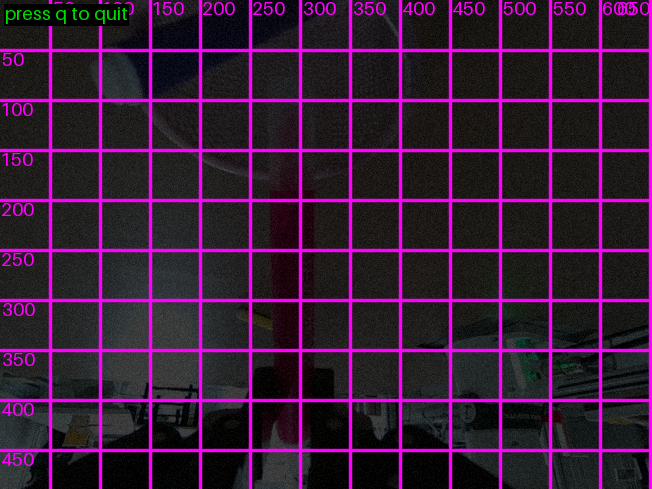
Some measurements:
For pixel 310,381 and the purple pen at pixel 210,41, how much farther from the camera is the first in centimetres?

2.8 cm.

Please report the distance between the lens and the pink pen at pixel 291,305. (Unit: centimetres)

13.6 cm.

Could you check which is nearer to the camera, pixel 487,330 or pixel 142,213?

Pixel 142,213.

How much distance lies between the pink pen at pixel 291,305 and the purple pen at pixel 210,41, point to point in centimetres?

8.3 cm.

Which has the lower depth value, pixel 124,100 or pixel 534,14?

Pixel 124,100.

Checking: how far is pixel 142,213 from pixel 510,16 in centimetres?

31.9 cm.

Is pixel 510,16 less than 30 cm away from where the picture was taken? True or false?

True.

